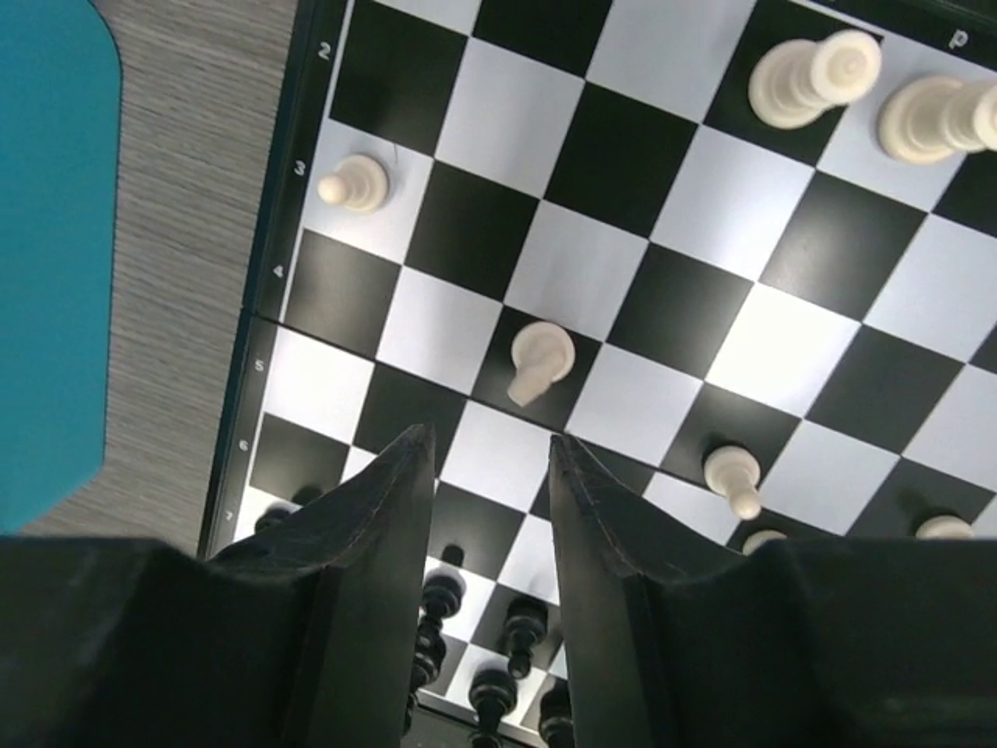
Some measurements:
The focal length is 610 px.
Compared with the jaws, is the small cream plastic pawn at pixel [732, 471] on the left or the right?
right
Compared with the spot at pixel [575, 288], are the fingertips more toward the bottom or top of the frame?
bottom
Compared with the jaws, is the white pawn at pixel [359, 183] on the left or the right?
left
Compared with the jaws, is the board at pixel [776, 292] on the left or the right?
right
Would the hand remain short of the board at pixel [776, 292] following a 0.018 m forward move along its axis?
yes
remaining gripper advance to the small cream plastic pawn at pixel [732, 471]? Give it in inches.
0.4
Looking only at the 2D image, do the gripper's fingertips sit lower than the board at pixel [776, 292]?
yes
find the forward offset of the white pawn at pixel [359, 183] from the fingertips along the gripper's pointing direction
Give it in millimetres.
60
